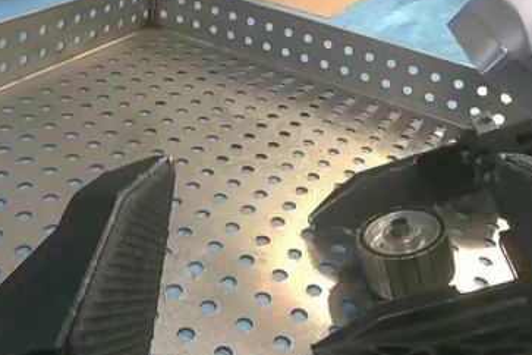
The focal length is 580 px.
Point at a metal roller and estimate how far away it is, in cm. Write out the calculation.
Position in the image: (405, 250)
Edge pixels: (361, 262), (449, 243)
Span in pixels = √((449 - 361)² + (262 - 243)²) = 90 px
Real span ≈ 3.4 cm
Distance from the camera = focal length × real span / span in pixels = 580 × 3.4 / 90 = 21.9 cm
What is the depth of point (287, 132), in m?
0.328
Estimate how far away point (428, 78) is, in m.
0.367
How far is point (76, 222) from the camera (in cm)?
7.6
